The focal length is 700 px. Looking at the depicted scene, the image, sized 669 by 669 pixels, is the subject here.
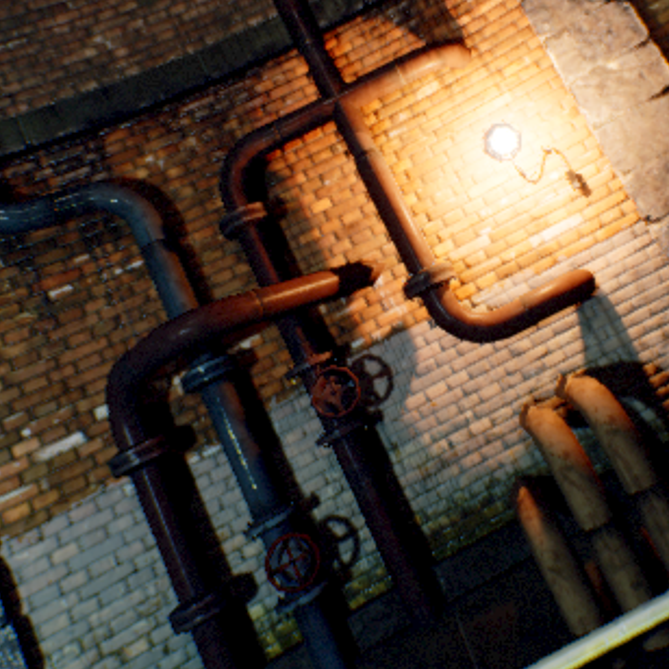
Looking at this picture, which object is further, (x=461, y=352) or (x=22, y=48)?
(x=22, y=48)

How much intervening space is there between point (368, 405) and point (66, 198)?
2560 millimetres

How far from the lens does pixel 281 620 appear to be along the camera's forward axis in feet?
16.9

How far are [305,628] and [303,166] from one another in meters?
3.20

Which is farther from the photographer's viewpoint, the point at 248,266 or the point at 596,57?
the point at 248,266

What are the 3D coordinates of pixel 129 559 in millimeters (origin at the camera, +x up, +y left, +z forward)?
(-1410, 1293, 5136)

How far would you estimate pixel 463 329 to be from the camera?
476cm

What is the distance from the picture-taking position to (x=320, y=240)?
17.6ft

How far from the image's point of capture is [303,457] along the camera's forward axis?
527 centimetres

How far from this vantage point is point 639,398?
15.9ft

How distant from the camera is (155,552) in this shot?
16.9 ft

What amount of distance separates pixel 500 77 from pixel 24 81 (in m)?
3.70

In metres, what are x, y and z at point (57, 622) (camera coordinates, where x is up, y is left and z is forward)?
(-1.72, 1.67, 5.02)

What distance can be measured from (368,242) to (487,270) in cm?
94

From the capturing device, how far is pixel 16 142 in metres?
5.37

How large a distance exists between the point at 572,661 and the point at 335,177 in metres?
4.23

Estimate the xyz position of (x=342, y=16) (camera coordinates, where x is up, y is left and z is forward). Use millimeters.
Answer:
(2547, -56, 5260)

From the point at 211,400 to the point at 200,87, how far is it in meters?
2.44

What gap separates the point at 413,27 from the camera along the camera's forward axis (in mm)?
5210

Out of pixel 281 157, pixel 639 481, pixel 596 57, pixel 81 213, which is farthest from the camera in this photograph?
pixel 281 157

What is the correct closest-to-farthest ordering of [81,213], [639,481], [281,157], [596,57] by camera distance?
[639,481] < [596,57] < [81,213] < [281,157]

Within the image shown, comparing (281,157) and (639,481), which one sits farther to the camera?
(281,157)

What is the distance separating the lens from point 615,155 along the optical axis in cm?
458
